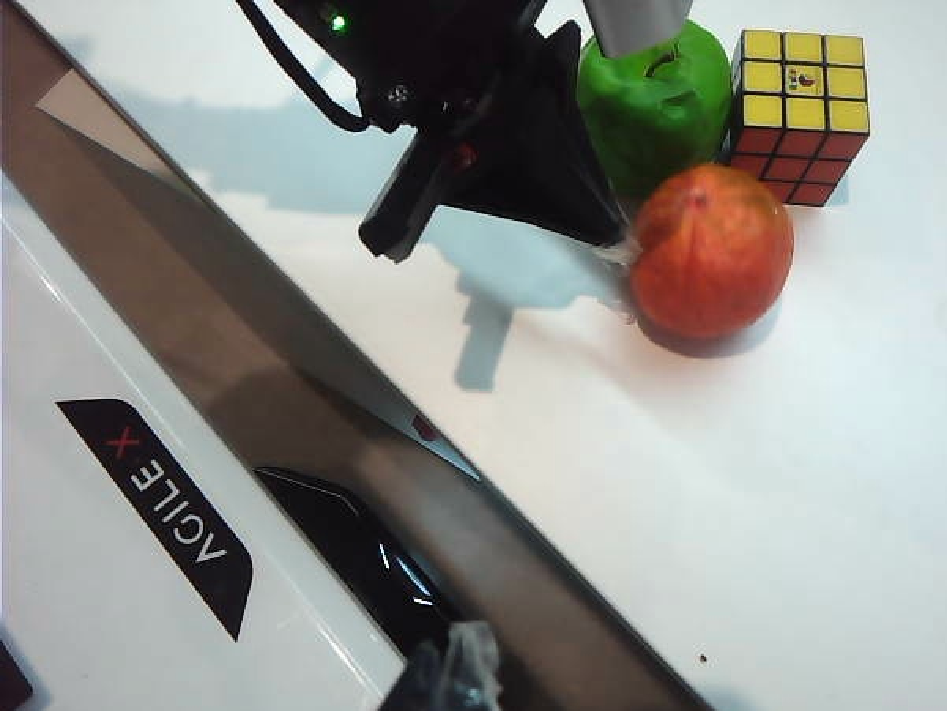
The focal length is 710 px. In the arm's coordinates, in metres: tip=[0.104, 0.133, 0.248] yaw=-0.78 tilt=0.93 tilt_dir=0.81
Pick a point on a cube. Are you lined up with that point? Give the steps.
Cube: at (799, 90)
Spot straight below the gripper: (524, 658)
Offset right in the picture ≈ 0.131 m
Offset up in the picture ≈ 0.245 m
Picture right, in the arm's axes = (cos(yaw), sin(yaw)) = (cos(-0.78), sin(-0.78)) = (0.711, -0.703)
Picture up, in the arm's axes = (-sin(yaw), cos(yaw)) = (0.703, 0.711)
Move = offset right × picture right + offset up × picture up = 0.131 × (0.711, -0.703) + 0.245 × (0.703, 0.711) = (0.265, 0.082) m
New position = tip + move = (0.104, 0.133) + (0.265, 0.082) = (0.369, 0.215) m
Distance to move = √(0.265² + 0.082²) = 0.277 m
Lined up (within 0.02 m)? 0.277 ≥ 0.02, so no
